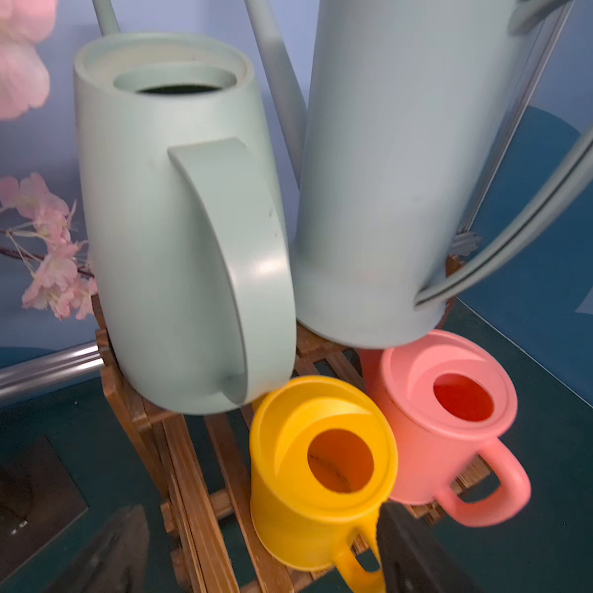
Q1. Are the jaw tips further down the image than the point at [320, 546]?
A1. no

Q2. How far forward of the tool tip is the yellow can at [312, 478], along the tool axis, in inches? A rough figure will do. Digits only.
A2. 3

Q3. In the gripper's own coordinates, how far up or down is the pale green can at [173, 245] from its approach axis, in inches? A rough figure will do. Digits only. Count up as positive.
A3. +2

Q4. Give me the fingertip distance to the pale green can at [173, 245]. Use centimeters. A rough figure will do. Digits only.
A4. 10

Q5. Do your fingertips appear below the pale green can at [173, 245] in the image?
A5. yes

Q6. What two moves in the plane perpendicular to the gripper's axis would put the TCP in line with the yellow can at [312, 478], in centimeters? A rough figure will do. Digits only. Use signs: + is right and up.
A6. [+3, -8]

